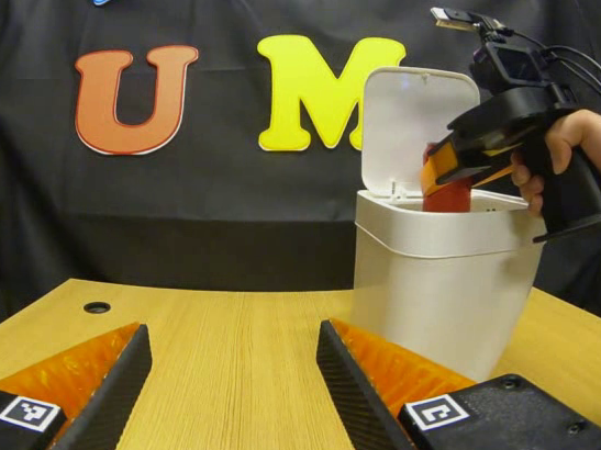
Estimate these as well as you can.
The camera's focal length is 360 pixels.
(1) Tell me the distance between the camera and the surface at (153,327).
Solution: 0.524 m
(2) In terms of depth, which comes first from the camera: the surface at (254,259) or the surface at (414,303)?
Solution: the surface at (414,303)
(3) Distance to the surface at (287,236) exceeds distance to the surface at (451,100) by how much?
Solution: 0.273 m
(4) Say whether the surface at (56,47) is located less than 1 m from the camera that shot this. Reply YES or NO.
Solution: YES
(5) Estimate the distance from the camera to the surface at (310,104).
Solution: 0.677 m
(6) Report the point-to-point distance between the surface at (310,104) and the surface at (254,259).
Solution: 0.375 m
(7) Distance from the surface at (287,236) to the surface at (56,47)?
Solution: 0.706 m
